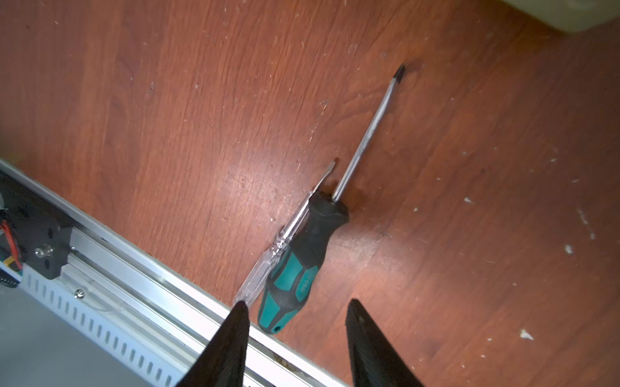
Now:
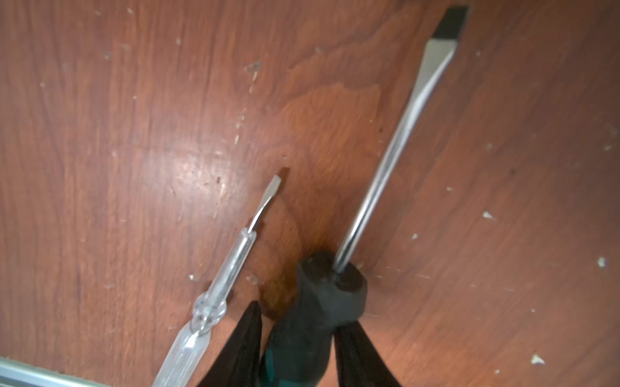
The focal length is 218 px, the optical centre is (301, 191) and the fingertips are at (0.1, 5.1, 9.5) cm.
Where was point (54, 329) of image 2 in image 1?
[188, 243]
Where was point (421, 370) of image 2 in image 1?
[423, 324]
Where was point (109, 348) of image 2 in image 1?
[213, 262]
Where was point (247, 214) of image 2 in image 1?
[311, 183]
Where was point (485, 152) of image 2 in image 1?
[462, 157]
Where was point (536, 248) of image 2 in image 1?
[509, 230]
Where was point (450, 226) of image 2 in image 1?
[441, 205]
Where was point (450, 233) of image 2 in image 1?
[441, 210]
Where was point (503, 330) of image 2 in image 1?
[490, 298]
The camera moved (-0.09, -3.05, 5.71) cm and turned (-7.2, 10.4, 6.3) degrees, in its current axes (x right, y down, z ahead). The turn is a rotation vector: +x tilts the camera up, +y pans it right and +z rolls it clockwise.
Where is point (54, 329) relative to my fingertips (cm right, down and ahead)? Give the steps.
Match in image 1: (188, 243)
Lens distortion: small
Corrected for the turn = (188, 243) rotated by (7.2, -10.4, -6.3) degrees = (142, 234)
Shift in y = 234 - 329 = -95 px
Pixels from centre = 234 - 191 = 43 px
Depth = (focal length * move down - pixels from centre * move ahead) / shift = (218 * (-3.05) - 43 * 5.71) / (-95) = (-664.9 - 245.53) / (-95) = -910.43 / (-95) = 9.6 cm
Right of the camera ≈ -10.9 cm
Down from the camera ≈ 5.7 cm
Offset = (right, down, depth) - fingertips = (-10.9, 5.7, 9.6) - (0.1, 5.1, 9.5) = (-11.0, 0.6, 0.1) cm
Between the fingers? no
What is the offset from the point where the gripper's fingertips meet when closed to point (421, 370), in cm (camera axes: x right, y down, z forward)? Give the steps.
Match in image 1: (423, 324)
Lens distortion: small
Corrected for the turn = (423, 324) rotated by (7.2, -10.4, -6.3) degrees = (380, 270)
Shift in y = 270 - 370 = -100 px
Pixels from centre = 270 - 191 = 79 px
Depth = (focal length * move down - pixels from centre * move ahead) / shift = (218 * (-3.05) - 79 * 5.71) / (-100) = (-664.9 - 451.09) / (-100) = -1115.99 / (-100) = 11.2 cm
Right of the camera ≈ 6.2 cm
Down from the camera ≈ 8.7 cm
Offset = (right, down, depth) - fingertips = (6.2, 8.7, 11.2) - (0.1, 5.1, 9.5) = (6.1, 3.6, 1.7) cm
Between the fingers? no
